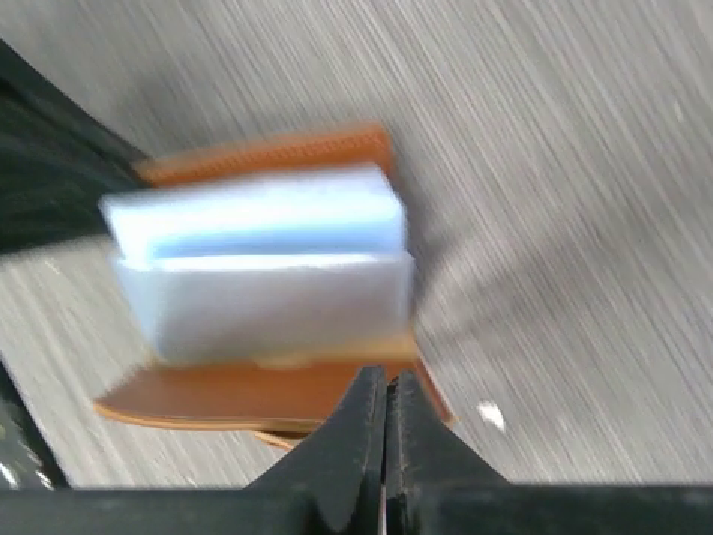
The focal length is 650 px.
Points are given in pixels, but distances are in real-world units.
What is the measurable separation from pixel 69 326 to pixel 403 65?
185 mm

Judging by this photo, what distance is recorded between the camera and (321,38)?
0.849 feet

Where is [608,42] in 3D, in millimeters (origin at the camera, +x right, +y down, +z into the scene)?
(90, -80, 230)

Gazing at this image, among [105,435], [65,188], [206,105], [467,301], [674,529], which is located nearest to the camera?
[674,529]

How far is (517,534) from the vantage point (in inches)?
1.24

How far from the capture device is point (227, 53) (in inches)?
10.62

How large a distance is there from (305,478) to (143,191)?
0.17 metres

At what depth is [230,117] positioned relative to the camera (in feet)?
0.89

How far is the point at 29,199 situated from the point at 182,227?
49 millimetres

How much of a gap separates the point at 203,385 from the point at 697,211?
18.1 centimetres

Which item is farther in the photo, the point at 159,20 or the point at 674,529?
the point at 159,20

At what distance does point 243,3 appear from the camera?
0.875 feet

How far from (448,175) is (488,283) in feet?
0.14

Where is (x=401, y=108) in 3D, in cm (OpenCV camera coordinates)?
(1.8, -6.0, 25.2)

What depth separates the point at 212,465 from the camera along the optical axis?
0.28m

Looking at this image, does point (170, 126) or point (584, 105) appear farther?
point (170, 126)

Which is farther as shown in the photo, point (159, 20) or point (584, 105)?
point (159, 20)

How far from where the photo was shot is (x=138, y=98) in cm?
28.1

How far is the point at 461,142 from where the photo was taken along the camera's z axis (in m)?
0.25

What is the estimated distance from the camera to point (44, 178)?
8.37 inches

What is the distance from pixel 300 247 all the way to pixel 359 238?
0.77 inches

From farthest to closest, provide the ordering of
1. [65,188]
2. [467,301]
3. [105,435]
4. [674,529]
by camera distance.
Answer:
[105,435]
[467,301]
[65,188]
[674,529]

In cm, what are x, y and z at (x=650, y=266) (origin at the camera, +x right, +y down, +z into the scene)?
(10.7, 0.0, 23.0)
